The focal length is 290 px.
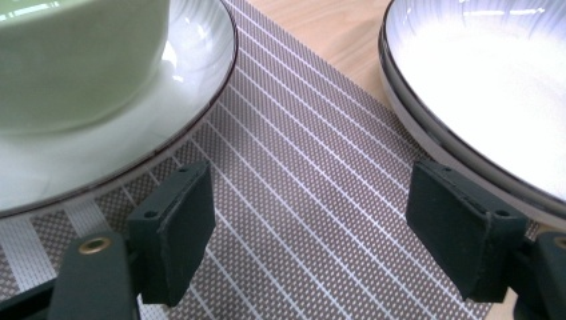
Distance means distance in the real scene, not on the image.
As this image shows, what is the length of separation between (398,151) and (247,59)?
0.108 m

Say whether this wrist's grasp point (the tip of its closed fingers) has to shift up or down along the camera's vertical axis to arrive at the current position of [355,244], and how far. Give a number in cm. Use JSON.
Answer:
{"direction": "down", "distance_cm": 3.0}

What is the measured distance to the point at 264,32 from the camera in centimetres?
20.1

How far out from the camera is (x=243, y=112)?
16.1 cm

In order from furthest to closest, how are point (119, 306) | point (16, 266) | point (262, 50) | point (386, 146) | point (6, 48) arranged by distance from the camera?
point (262, 50), point (386, 146), point (16, 266), point (6, 48), point (119, 306)

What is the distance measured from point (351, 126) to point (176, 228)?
12.0cm

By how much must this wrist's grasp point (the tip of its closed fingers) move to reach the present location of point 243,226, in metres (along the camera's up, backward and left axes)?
(-0.022, -0.014, 0.027)

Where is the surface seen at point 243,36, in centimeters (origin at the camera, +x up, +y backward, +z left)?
(8.4, -19.7, 2.7)

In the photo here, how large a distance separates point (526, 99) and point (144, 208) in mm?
213

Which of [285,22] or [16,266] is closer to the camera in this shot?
[16,266]

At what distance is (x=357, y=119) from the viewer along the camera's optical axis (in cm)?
16.7

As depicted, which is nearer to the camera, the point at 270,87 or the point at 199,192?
the point at 199,192

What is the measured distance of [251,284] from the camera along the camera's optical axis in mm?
115

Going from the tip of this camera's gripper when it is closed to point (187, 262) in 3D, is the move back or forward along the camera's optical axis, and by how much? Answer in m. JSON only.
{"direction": "back", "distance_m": 0.039}

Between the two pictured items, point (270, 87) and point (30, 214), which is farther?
point (270, 87)

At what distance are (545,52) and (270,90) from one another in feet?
0.612

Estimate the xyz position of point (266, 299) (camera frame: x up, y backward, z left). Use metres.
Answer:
(-0.055, -0.112, 0.007)

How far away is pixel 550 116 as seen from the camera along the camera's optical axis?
166 mm

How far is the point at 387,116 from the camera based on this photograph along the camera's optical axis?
0.170 m

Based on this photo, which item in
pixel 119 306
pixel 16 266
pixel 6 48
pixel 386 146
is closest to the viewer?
pixel 119 306

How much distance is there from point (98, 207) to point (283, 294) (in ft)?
0.288

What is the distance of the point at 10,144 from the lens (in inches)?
5.29

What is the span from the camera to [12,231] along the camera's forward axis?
0.382ft

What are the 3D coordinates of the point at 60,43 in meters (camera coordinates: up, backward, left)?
(0.034, -0.085, 0.066)

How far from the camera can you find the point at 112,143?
0.139 meters

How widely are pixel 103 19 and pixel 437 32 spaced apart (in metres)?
0.191

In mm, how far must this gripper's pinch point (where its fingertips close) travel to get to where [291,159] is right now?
36
